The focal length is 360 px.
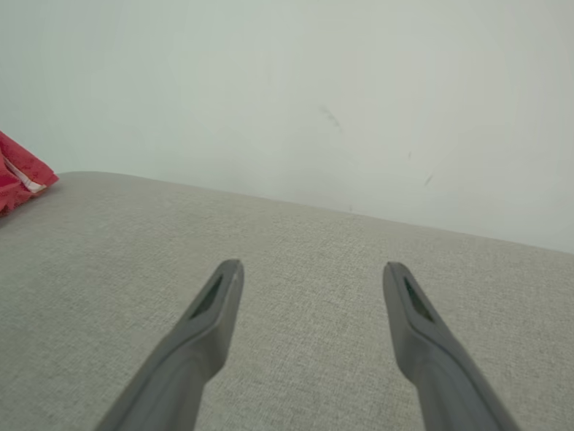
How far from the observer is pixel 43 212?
1.337 ft

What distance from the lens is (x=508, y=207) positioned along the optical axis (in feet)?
1.649

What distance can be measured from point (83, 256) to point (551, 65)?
55.7cm

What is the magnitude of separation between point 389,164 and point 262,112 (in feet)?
0.763

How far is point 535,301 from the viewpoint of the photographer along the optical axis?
262 mm

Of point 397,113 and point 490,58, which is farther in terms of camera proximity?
point 397,113

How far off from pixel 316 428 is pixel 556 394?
0.140 metres

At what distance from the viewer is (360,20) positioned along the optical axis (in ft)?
1.610

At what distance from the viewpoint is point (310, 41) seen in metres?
0.534

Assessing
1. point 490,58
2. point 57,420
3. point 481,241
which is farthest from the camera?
point 490,58

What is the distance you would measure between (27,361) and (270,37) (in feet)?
1.678

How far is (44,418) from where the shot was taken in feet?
0.640

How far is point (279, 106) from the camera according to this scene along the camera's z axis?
601 millimetres

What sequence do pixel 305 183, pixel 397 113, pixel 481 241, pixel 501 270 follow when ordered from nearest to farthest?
pixel 501 270 → pixel 481 241 → pixel 397 113 → pixel 305 183

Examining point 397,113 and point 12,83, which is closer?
point 397,113

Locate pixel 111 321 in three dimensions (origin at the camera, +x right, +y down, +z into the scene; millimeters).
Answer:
(-121, 73, 258)

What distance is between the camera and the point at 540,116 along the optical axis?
43.8 cm

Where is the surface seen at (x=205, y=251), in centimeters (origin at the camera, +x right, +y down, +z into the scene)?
(-7.4, 3.3, 33.6)

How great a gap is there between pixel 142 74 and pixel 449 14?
0.550m

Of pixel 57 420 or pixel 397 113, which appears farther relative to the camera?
pixel 397 113

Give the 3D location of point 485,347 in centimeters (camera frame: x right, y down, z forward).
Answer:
(13.0, 8.6, 22.3)

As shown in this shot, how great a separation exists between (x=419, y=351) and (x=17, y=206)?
48.1 cm

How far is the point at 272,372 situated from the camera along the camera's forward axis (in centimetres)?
21.9
